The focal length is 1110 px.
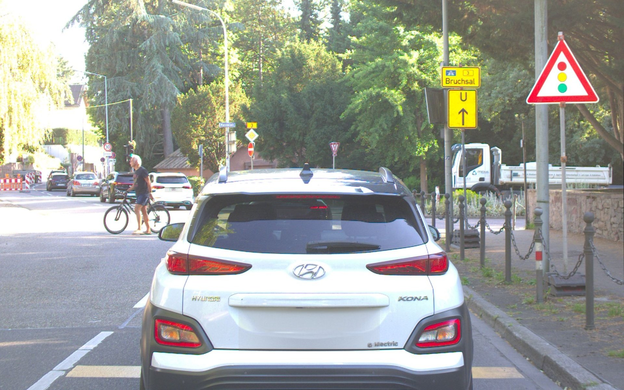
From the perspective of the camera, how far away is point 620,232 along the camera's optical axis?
2142 centimetres

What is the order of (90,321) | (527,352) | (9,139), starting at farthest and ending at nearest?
(9,139), (90,321), (527,352)

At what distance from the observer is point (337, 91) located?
58877 millimetres

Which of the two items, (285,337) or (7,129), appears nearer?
(285,337)

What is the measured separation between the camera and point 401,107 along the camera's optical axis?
2258 inches

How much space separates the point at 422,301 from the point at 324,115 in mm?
53782

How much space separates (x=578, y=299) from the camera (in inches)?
484

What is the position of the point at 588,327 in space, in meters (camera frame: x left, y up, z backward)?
(-2.58, -1.25, -10.30)

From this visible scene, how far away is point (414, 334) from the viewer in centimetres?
548

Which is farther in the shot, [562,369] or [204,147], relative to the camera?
[204,147]

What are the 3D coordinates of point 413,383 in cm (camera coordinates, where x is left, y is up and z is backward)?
(-50, -93, -541)

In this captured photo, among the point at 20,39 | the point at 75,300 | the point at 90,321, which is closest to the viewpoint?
the point at 90,321

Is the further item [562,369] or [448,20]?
[448,20]

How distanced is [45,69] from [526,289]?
22569mm

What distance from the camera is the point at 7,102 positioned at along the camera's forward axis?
3240 centimetres

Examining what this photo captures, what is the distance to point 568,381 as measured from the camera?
8.21 metres

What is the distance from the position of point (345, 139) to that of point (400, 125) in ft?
15.5

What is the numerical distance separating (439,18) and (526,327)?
15.3m

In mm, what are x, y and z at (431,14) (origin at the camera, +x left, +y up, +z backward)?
(-2679, 3863, -24533)

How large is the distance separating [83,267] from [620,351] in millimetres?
10779

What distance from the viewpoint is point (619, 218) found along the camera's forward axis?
21394 mm

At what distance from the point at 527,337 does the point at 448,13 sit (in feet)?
49.3

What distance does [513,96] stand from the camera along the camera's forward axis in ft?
176
